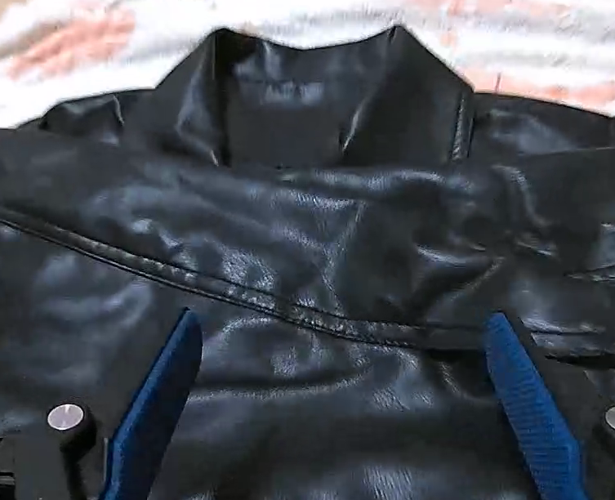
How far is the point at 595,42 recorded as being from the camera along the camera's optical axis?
0.932 feet

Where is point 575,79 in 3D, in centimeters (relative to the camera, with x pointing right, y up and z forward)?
(16.8, 10.4, 26.8)

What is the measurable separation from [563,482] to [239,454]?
0.343 ft

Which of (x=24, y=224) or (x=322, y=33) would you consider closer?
(x=24, y=224)

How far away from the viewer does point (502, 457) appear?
0.13 metres

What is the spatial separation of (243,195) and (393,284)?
72 mm

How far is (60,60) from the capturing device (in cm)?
37.9

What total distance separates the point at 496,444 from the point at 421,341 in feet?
0.14

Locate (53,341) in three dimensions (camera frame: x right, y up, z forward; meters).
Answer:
(-0.102, -0.039, 0.182)

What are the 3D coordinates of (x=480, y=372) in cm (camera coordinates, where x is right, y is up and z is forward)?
(5.3, -3.9, 14.7)

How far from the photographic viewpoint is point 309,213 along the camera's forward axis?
19.4 cm

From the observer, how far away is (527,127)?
0.22m

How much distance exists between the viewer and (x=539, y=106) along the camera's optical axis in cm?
23.5

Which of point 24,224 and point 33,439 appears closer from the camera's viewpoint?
point 33,439

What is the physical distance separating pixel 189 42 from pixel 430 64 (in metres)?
0.20

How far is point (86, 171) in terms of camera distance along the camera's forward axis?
0.22 m

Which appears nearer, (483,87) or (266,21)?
(483,87)

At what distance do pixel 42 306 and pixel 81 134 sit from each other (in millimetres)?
132

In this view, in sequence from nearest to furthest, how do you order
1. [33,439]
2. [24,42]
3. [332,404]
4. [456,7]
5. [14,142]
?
[33,439] → [332,404] → [14,142] → [456,7] → [24,42]

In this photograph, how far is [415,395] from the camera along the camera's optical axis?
151 mm

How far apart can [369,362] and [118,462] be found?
104 mm

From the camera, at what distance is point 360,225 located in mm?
186

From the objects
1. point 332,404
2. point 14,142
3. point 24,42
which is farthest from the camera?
point 24,42
